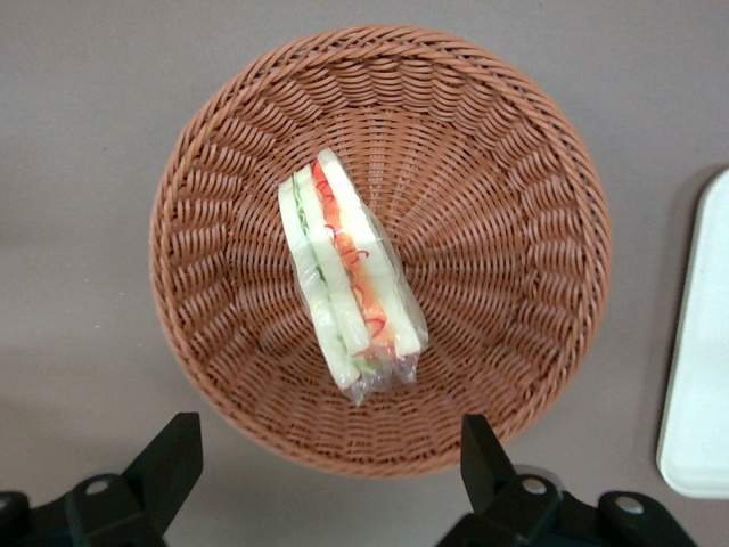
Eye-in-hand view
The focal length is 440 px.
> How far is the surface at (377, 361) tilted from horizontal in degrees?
12
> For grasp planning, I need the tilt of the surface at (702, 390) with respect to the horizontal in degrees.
0
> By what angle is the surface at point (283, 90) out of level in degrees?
63
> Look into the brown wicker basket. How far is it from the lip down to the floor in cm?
5
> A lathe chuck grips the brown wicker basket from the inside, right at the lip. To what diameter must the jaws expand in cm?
27
